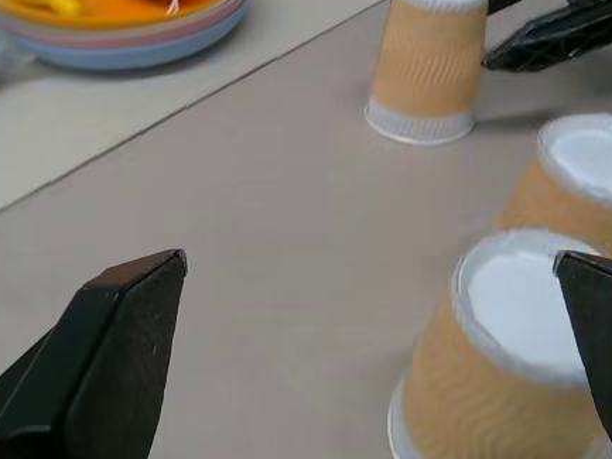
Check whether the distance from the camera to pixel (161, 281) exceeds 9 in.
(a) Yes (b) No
(b) No
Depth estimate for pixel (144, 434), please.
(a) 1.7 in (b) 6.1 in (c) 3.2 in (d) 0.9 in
(c) 3.2 in
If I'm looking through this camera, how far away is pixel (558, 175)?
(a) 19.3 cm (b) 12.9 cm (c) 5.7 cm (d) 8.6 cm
(a) 19.3 cm
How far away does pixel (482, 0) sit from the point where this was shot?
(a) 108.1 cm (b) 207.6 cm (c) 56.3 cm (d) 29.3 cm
(d) 29.3 cm
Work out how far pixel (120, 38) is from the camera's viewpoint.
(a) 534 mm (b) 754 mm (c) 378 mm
(c) 378 mm
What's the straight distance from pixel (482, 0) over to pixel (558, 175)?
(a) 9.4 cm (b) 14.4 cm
(b) 14.4 cm
